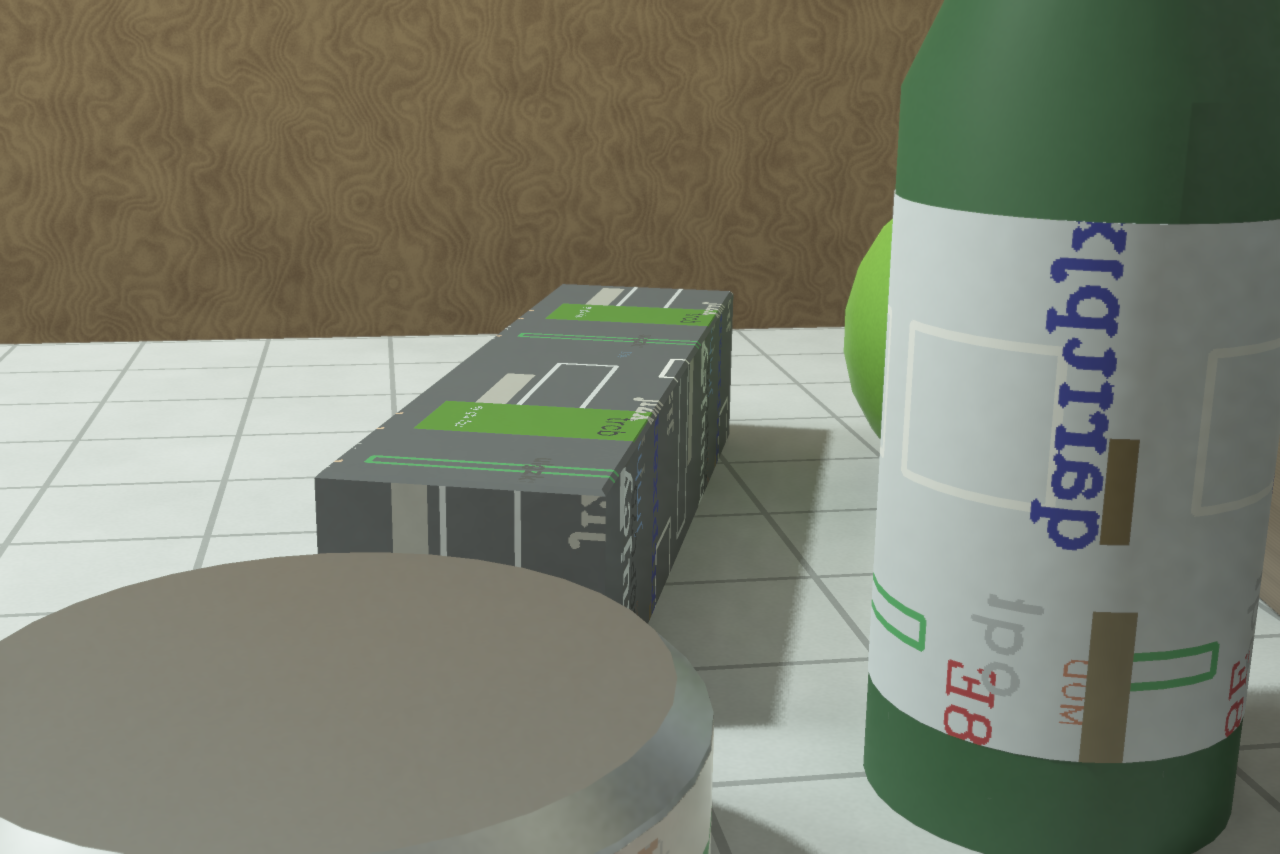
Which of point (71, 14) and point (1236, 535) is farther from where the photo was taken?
point (71, 14)

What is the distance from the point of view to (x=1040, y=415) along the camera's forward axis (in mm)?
182

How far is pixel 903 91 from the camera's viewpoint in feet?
0.640

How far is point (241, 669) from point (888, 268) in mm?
195

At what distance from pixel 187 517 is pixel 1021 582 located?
198 mm

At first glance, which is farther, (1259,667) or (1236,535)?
(1259,667)

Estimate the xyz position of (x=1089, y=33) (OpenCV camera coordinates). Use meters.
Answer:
(0.051, -0.044, 0.173)

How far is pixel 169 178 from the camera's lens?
605 mm

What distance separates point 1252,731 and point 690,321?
154 millimetres

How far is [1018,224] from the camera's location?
0.586ft

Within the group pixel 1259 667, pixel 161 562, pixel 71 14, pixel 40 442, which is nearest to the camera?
pixel 1259 667

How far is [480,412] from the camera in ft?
0.865

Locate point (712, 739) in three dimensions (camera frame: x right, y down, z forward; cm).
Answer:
(0.8, 3.3, 16.4)

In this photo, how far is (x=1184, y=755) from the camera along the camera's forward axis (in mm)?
194

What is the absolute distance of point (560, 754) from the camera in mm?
149

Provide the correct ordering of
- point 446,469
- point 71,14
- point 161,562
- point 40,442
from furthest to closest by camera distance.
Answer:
point 71,14 > point 40,442 > point 161,562 > point 446,469

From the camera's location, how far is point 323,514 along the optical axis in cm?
23.0

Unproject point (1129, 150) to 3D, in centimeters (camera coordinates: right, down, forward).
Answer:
(5.5, -3.1, 17.2)

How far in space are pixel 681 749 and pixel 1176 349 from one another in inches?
2.95

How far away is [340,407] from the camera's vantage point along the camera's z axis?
417mm

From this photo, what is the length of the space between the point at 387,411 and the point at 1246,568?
0.264 meters

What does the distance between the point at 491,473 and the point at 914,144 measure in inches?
3.14

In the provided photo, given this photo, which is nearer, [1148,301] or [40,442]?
[1148,301]
